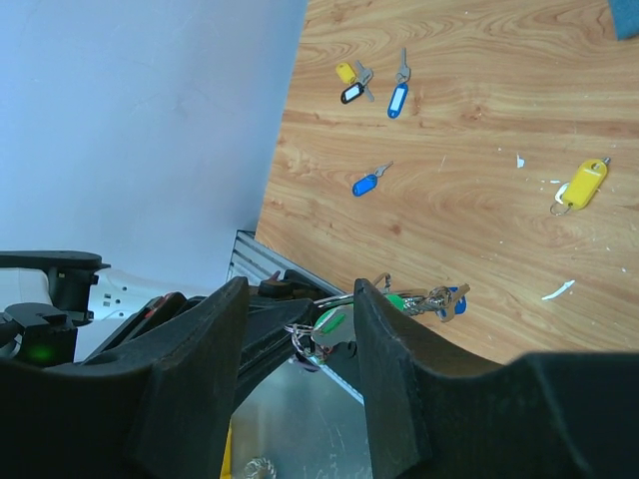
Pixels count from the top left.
<question>Is the gripper horizontally offset to the right of the yellow-tagged key at (591, 174)? (yes/no)</question>
<answer>no</answer>
<question>Can you tell me which way the gripper should slide sideways to line up with the blue-tagged key at (366, 184)?</question>
<answer>right</answer>
<question>Does the gripper undershoot the yellow-tagged key at (591, 174) with its fingertips when it advances 90 mm in its pointing direction? (yes/no)</question>
<answer>yes</answer>
<question>To get to the yellow-tagged key at (591, 174), which way along the depth axis does the blue-tagged key at (366, 184) move, closer to the camera or farther from it?</question>
<answer>closer</answer>
